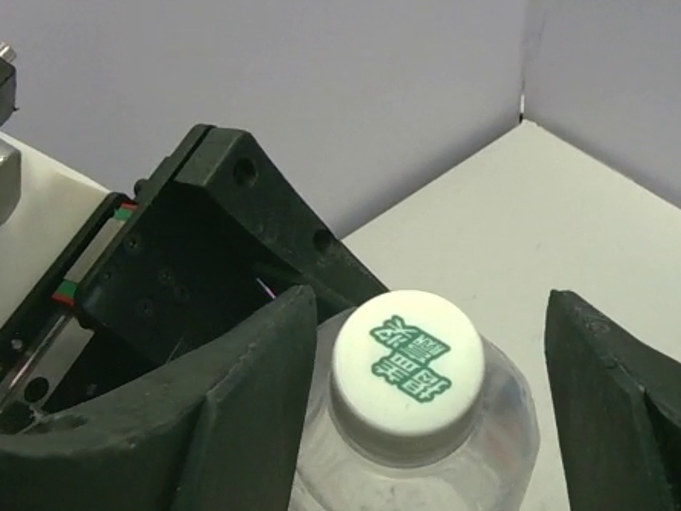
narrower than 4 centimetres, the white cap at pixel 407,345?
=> Yes
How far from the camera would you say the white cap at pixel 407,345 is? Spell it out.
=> Twelve centimetres
